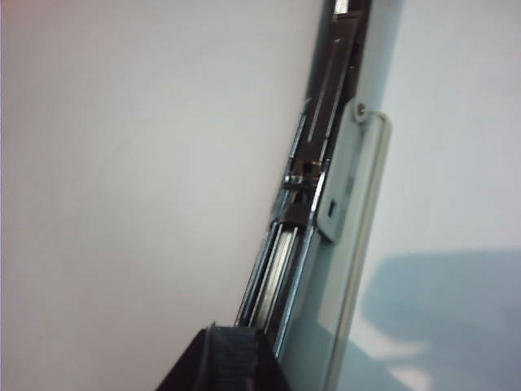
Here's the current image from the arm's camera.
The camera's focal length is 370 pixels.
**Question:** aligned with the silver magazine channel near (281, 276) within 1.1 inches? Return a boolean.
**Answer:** True

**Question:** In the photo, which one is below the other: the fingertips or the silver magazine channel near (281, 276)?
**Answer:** The fingertips appear below the silver magazine channel near (281, 276) in the photo.

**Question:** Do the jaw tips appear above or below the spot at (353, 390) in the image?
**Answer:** The jaw tips appear above the spot at (353, 390) in the image.

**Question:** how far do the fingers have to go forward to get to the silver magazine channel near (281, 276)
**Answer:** 0.025 meters more.

